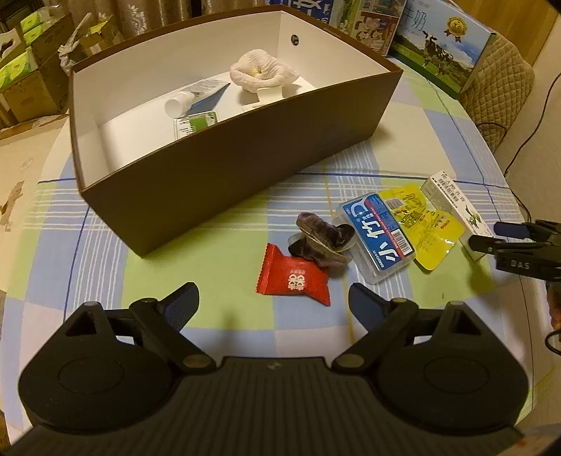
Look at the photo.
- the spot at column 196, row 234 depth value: 255 millimetres
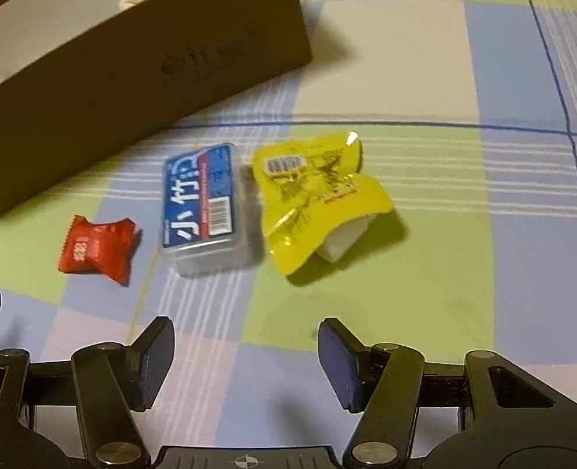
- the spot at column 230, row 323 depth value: 261 millimetres
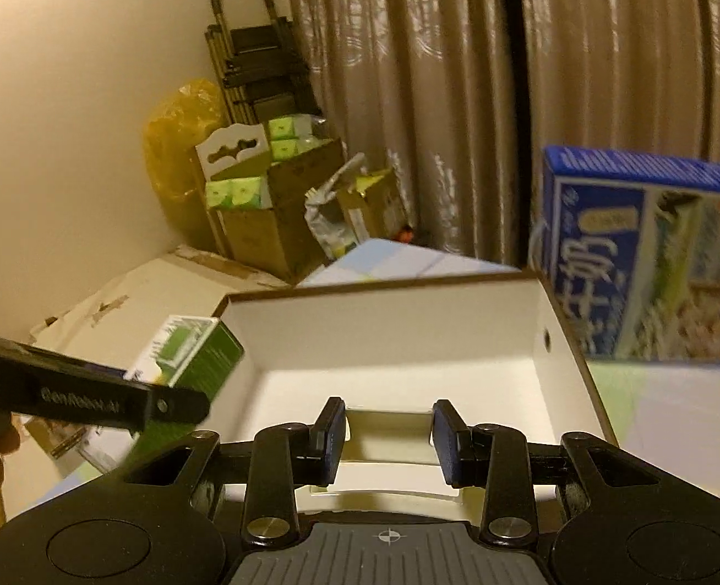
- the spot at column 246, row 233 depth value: 1311 millimetres
